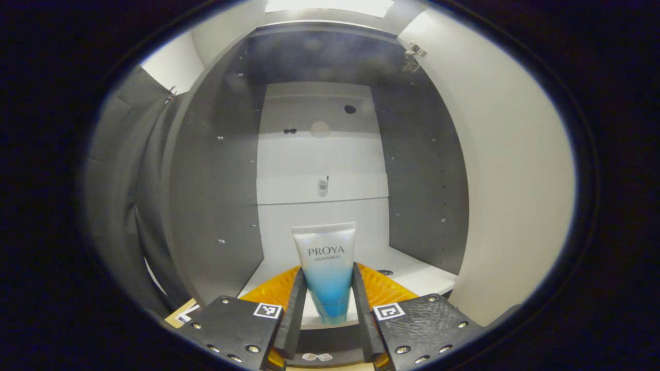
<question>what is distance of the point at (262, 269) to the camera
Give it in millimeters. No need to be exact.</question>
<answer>332 mm</answer>
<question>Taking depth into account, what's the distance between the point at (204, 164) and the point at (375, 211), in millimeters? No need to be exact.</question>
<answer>447 mm</answer>
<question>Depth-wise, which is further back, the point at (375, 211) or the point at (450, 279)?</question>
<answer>The point at (375, 211)</answer>
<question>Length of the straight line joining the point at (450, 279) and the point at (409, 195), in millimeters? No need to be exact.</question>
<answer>245 mm</answer>
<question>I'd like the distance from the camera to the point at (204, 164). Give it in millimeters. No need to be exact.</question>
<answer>170 mm</answer>
